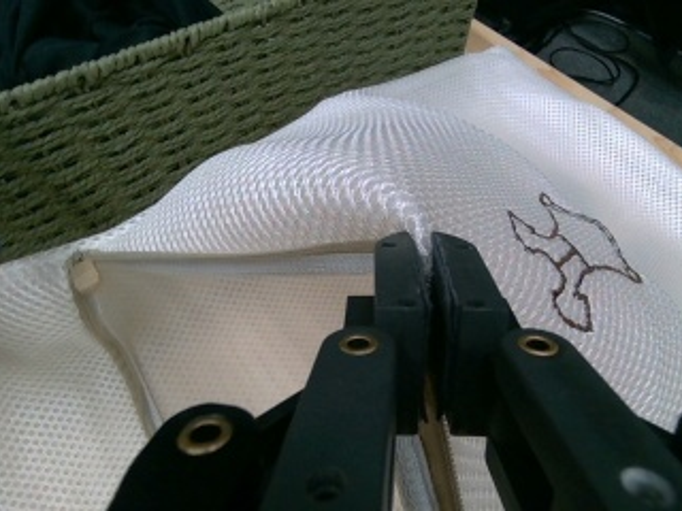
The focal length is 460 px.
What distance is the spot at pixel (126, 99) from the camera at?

24.3 cm

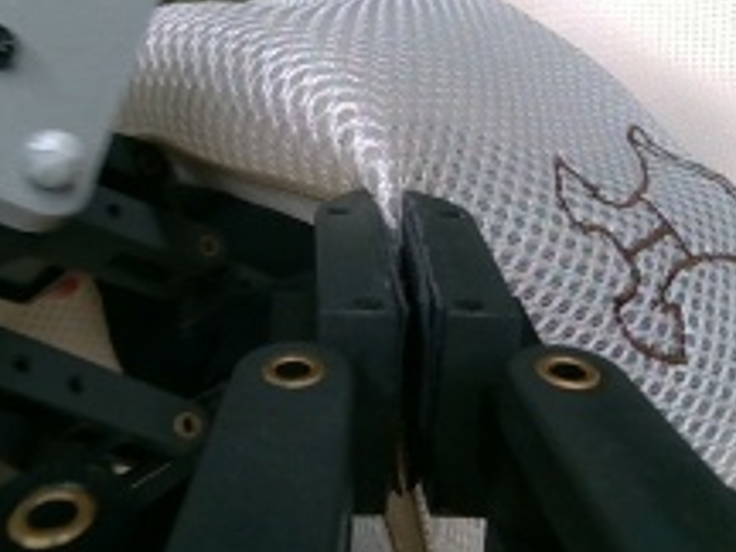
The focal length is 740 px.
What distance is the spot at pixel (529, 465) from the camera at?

8.5 cm

